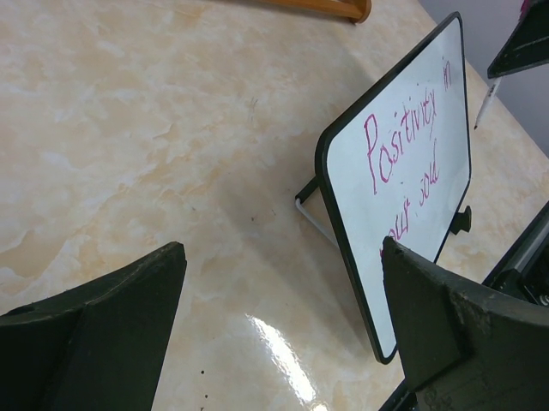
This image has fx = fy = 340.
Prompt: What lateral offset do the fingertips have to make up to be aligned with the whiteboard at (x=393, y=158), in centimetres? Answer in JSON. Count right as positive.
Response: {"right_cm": 8.2}

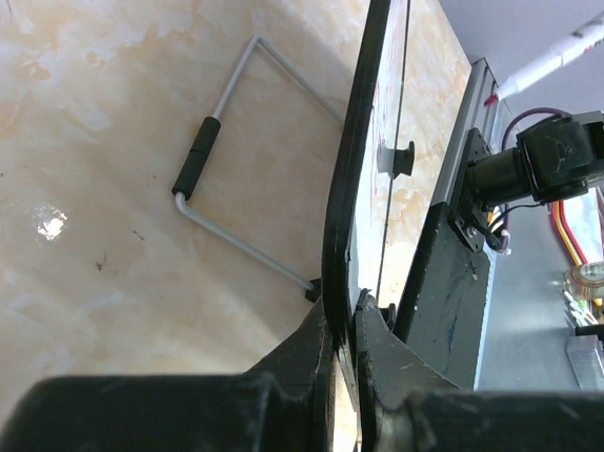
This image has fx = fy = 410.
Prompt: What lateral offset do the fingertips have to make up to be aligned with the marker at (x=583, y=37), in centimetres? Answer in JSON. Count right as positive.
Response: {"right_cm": 9.8}

